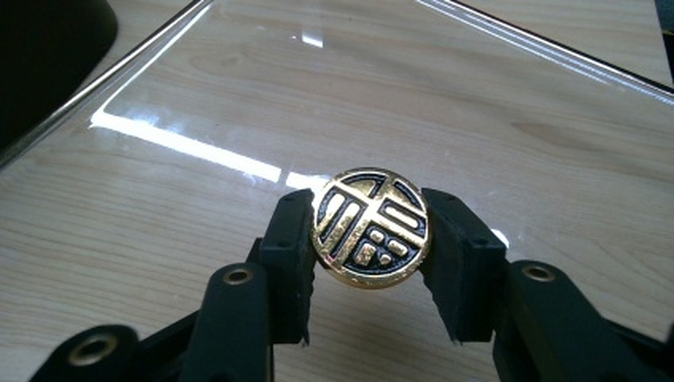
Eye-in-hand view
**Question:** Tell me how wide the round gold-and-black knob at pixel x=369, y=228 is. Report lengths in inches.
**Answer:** 1.1 inches.

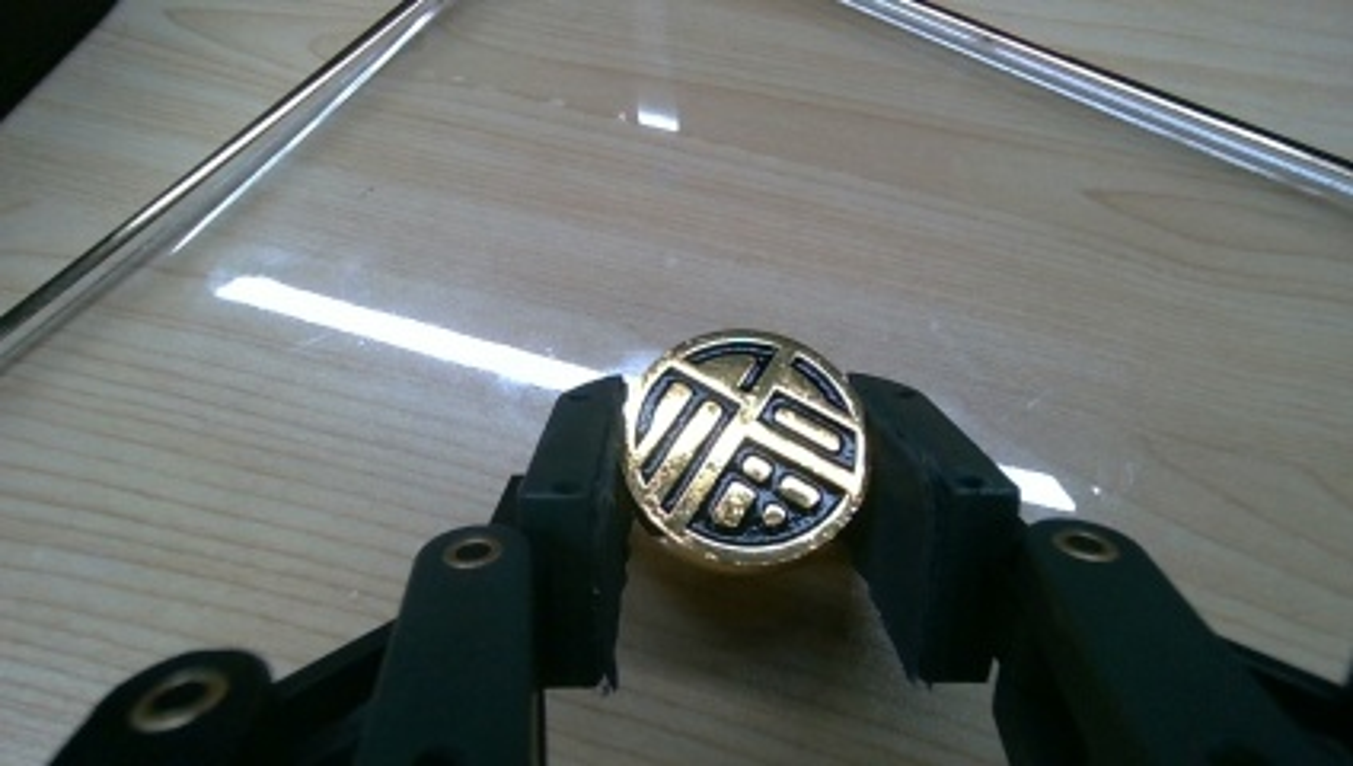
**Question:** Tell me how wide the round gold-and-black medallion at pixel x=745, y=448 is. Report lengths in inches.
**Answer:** 1.2 inches.

